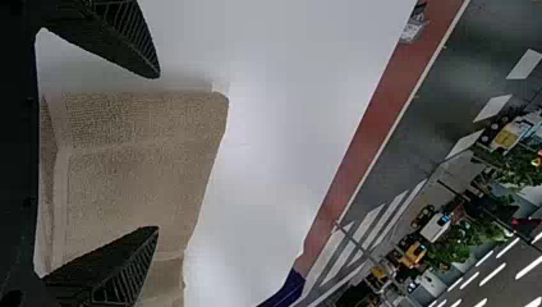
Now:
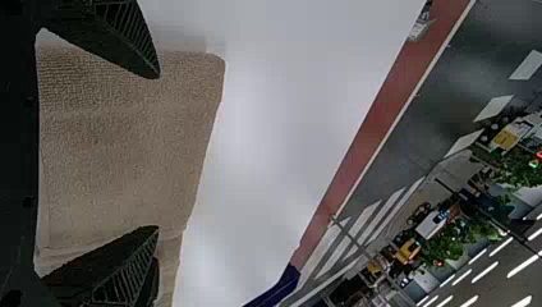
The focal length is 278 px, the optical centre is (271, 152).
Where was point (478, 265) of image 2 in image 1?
[485, 267]
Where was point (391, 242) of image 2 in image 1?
[396, 246]
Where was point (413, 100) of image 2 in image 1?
[412, 102]
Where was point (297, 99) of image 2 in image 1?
[294, 95]
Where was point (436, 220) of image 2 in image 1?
[440, 223]
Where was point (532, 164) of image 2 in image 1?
[534, 163]
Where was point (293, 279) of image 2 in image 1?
[298, 286]
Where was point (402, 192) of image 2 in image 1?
[405, 195]
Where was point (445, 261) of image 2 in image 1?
[451, 264]
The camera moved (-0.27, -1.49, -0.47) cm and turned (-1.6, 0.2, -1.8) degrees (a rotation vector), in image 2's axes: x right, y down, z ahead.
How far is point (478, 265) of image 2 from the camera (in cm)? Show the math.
Same point in image 1: (485, 267)
Lens distortion: small
Without the rotation = (485, 267) rotated by (1.6, -0.2, 1.8) degrees = (478, 264)
Parallax in y = 264 − 265 = -1 px, too small to triangulate
Depth ≈ 866.4 cm
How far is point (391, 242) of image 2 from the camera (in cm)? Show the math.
Same point in image 1: (396, 246)
Lens distortion: small
Without the rotation = (396, 246) rotated by (1.6, -0.2, 1.8) degrees = (391, 241)
Parallax in y = 241 − 242 = -1 px, too small to triangulate
Depth ≈ 794.8 cm
